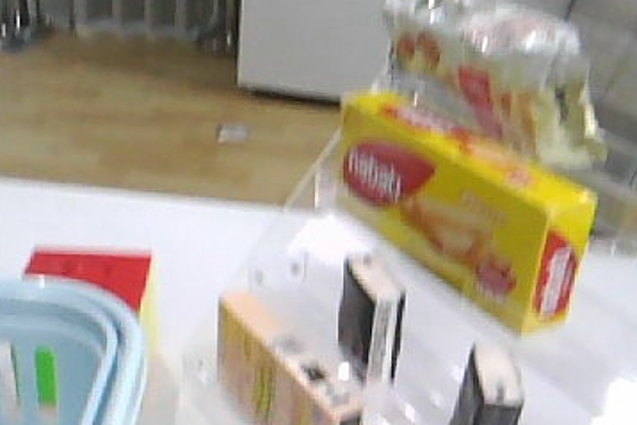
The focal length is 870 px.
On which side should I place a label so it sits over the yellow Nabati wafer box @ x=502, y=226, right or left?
Right.

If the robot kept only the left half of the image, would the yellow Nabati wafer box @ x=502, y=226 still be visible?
No.

